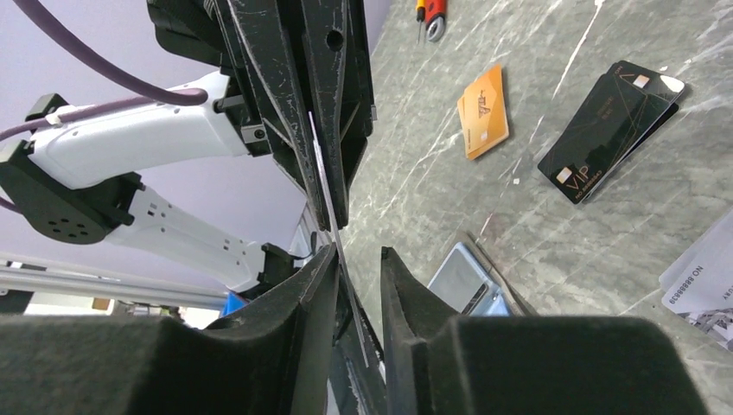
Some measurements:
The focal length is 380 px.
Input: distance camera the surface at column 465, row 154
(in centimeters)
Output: 41.3 centimeters
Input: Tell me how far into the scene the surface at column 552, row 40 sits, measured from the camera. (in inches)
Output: 13.4 inches
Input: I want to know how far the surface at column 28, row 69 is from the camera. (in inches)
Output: 23.9 inches
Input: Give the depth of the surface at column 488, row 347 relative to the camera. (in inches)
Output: 1.2 inches
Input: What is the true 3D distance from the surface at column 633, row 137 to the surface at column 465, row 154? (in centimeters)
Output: 18.0 centimeters
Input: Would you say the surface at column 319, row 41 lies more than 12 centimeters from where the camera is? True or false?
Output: true
